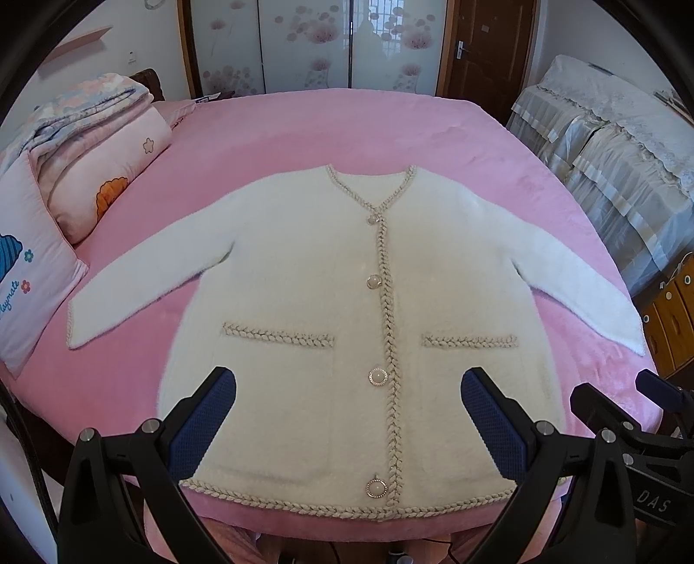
What's the z-distance of the point at x=373, y=371 from the camera? No need to be exact. Don't use digits.
Thirty-one centimetres.
what depth is the point at x=463, y=99 at
No need to be exact. Don't use digits.
Two hundred ten centimetres.
Please tell me whether the point at x=322, y=109 or the point at x=574, y=300 is farther from the camera.
The point at x=322, y=109.
Give the 3D distance separating the point at x=470, y=260 and the point at x=574, y=300. No need to be exact. Don't use digits.
Twenty-four centimetres.
